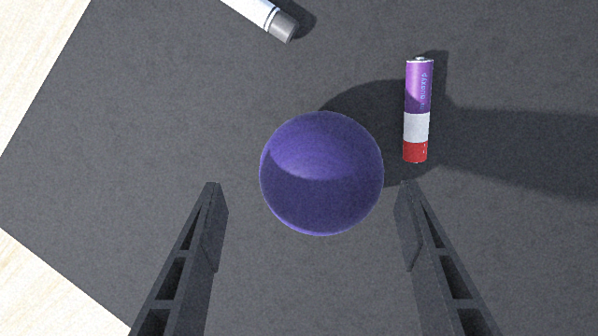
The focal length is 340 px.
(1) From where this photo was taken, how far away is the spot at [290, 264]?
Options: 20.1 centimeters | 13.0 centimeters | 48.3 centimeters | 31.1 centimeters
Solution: 20.1 centimeters
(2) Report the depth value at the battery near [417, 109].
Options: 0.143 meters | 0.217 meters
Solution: 0.143 meters
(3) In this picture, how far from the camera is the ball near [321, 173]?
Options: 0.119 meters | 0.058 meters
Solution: 0.119 meters
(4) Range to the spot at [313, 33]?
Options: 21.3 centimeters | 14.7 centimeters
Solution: 14.7 centimeters
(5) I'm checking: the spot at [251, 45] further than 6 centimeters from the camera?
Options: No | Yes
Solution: Yes
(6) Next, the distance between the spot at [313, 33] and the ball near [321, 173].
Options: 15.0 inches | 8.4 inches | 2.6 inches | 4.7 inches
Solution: 2.6 inches
